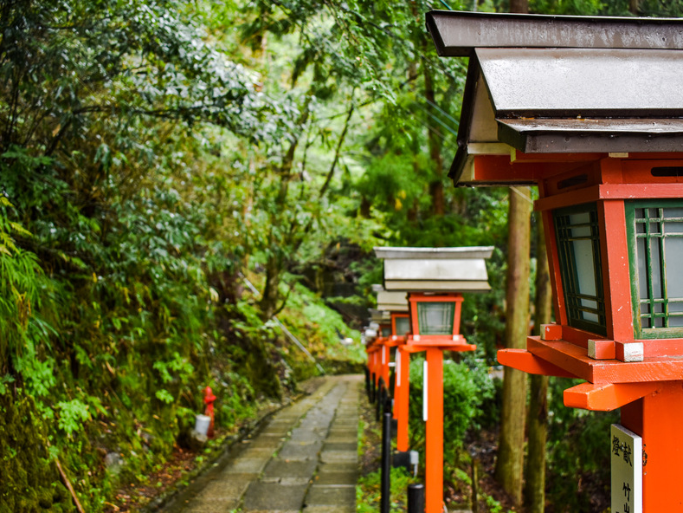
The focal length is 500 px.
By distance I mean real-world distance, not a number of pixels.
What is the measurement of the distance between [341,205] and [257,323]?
12.5 feet

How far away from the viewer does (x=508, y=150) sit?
2.84 metres

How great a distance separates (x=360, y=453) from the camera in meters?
8.92

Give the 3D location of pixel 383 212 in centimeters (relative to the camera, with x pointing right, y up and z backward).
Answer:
(106, 112, -1283)

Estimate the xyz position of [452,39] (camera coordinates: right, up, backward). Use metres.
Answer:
(0.59, 1.16, -2.67)

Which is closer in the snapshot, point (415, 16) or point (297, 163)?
point (415, 16)

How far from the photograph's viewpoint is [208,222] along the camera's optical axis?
846cm

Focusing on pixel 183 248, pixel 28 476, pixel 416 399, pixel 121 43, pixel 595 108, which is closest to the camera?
pixel 595 108

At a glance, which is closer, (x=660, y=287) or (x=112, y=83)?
(x=660, y=287)

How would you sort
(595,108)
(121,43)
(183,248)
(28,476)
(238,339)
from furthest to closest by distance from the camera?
(238,339)
(183,248)
(121,43)
(28,476)
(595,108)

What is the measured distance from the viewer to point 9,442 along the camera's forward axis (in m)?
4.38

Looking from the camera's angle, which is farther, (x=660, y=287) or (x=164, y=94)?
(x=164, y=94)

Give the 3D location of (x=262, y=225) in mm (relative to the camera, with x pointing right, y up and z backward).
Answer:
(-1511, 590, -9691)

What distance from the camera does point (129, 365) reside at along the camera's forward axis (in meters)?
7.11

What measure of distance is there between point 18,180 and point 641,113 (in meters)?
5.63

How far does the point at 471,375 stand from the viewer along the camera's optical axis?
10.9 metres

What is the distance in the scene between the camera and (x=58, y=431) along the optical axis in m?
5.14

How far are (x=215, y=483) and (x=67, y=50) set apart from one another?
18.6 ft

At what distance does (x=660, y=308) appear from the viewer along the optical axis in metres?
2.29

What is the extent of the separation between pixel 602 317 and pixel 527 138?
99 cm

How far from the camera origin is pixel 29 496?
4360mm

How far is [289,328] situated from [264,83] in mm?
13343

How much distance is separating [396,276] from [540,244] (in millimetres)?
3534
